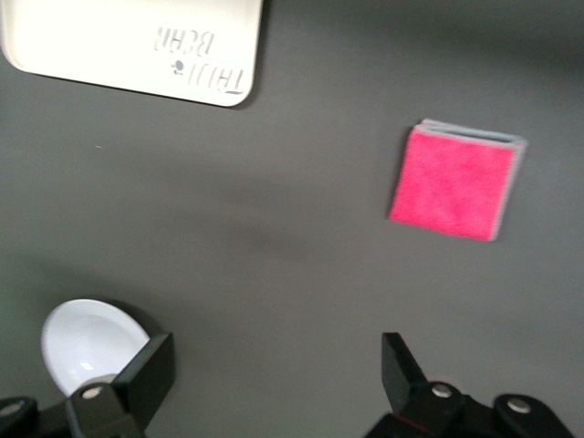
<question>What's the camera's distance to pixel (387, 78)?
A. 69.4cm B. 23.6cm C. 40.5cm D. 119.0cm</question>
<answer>C</answer>
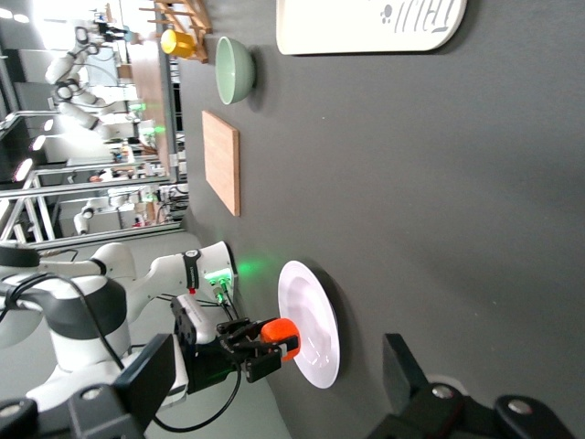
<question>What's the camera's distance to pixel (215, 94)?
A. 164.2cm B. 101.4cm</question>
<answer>B</answer>
